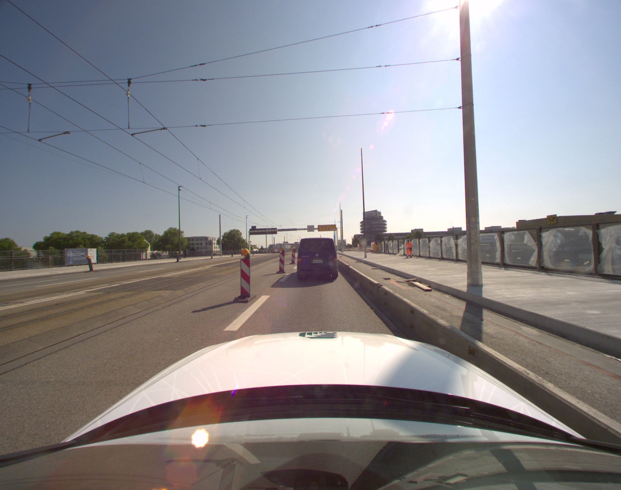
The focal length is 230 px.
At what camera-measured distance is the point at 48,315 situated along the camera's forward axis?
4.88m

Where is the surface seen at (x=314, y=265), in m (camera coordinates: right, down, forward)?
(0.01, 0.91, 9.90)

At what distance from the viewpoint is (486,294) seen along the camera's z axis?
6.22 metres

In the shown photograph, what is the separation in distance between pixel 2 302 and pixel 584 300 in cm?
1471

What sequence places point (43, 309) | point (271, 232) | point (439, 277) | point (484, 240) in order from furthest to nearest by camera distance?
1. point (271, 232)
2. point (484, 240)
3. point (439, 277)
4. point (43, 309)

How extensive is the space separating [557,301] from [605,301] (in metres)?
0.83

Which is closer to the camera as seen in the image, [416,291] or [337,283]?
[416,291]

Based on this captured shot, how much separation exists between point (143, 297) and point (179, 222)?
3746 centimetres

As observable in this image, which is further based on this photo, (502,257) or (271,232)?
(271,232)

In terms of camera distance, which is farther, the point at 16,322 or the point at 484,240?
the point at 484,240

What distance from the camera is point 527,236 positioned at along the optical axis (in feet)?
35.0

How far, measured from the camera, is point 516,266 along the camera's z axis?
11.3 meters

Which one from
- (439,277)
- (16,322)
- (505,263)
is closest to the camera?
(16,322)

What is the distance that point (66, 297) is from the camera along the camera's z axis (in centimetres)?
666

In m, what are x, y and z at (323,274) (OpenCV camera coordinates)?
(0.35, 1.31, 9.92)

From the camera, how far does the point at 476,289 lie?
6947 millimetres

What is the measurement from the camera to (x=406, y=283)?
990cm

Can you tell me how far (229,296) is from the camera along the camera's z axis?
7.16 m

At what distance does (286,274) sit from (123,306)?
26.1 ft

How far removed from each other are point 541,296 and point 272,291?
7.35 meters

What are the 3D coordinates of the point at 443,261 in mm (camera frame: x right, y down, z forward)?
(8790, 1201, 15842)

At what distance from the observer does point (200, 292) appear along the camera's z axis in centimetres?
783

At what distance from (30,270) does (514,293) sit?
119ft
